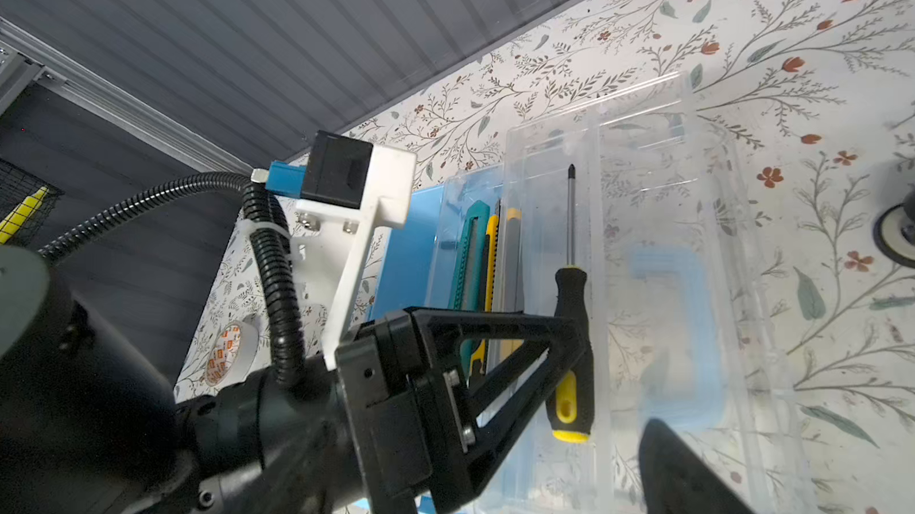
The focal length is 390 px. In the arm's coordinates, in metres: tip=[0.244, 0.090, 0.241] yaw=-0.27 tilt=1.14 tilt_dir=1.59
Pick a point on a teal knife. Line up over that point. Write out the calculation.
Teal knife: at (472, 254)
Spot straight below the gripper: (664, 474)
Error right in the image ≈ -0.101 m
Error up in the image ≈ 0.147 m
Image right, in the arm's axes = (cos(yaw), sin(yaw)) = (cos(-0.27), sin(-0.27)) = (0.964, -0.267)
Image up, in the arm's axes = (-sin(yaw), cos(yaw)) = (0.267, 0.964)
Move = error right × image right + error up × image up = -0.101 × (0.964, -0.267) + 0.147 × (0.267, 0.964) = (-0.058, 0.169) m
Goal = tip + move = (0.244, 0.090) + (-0.058, 0.169) = (0.186, 0.259) m
Length of the move = √((-0.058)² + 0.169²) = 0.179 m
Lined up before moving (within 0.02 m)? 0.179 ≥ 0.02, so no
